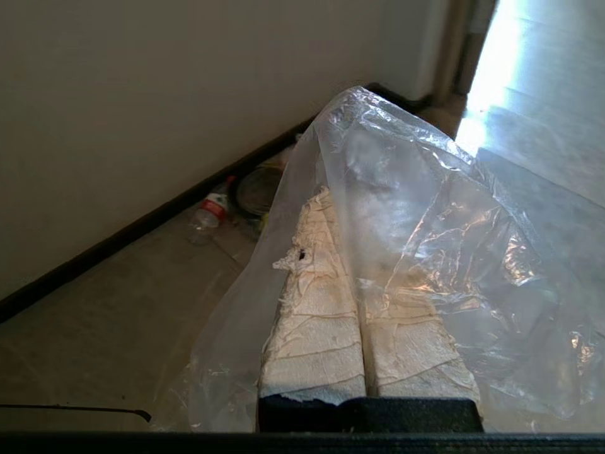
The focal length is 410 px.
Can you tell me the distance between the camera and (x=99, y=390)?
2.464 feet

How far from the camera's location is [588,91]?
1.395m

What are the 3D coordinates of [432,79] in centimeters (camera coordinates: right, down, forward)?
(43.9, -49.7, 136.4)

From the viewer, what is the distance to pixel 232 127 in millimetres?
1057

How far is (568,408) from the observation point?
68.4cm

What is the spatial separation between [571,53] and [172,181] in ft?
5.322

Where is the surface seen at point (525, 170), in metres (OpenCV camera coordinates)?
(0.624, -0.158, 1.121)

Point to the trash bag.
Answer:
(440, 251)

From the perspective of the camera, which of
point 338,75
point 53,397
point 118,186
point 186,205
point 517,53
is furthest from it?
point 517,53

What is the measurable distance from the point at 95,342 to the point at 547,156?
1.253m

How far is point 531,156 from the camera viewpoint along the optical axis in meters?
1.163

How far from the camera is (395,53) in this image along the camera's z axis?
51.86 inches

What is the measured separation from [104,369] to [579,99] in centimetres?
160.7

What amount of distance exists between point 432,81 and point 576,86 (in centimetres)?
54.2

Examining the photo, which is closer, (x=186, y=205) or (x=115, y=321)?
(x=115, y=321)

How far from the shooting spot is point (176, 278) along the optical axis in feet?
3.003

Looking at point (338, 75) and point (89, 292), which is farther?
point (338, 75)

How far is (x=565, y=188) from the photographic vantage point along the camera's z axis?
42.13 inches
